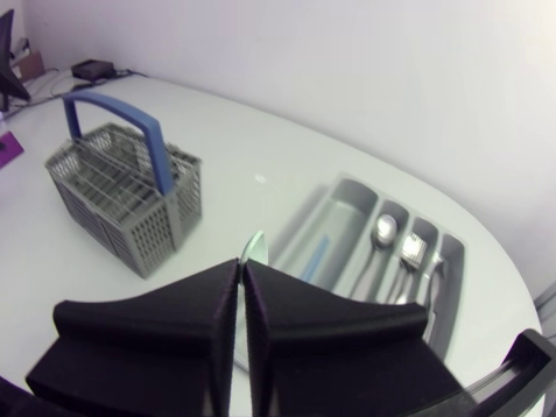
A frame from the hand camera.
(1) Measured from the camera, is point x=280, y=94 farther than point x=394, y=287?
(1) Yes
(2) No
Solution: 1
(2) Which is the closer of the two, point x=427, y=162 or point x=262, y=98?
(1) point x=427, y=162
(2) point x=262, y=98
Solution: 1
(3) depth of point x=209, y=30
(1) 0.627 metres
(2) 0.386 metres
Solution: 1
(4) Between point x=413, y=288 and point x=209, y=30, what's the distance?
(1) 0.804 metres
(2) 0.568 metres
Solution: 1
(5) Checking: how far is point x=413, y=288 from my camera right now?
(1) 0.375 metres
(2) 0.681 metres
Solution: 1
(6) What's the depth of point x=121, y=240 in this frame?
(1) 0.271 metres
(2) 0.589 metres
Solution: 1
